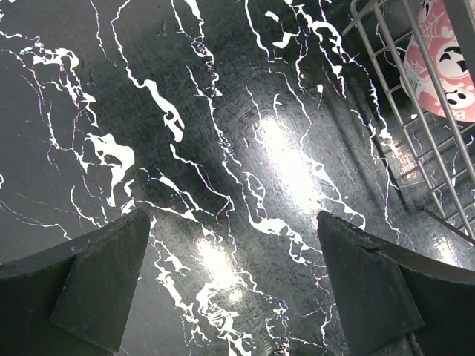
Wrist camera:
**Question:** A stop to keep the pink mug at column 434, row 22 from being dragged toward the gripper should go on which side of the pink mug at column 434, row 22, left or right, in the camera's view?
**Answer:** Left.

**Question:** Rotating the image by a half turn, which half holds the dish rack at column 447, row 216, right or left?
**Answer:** Left.

